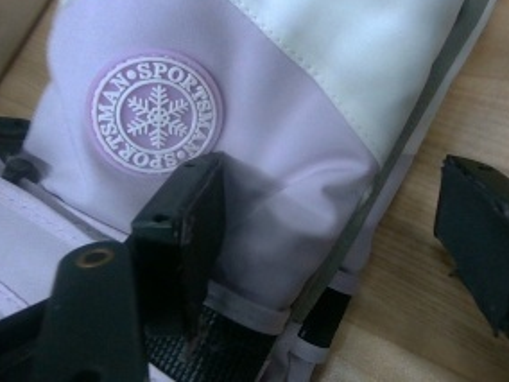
**Question:** narrower than 1.4 cm, the round snowflake badge? Format: JSON
**Answer:** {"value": false}

**Question:** please estimate depth for the round snowflake badge
I need it in cm. Format: JSON
**Answer:** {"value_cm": 9.0}

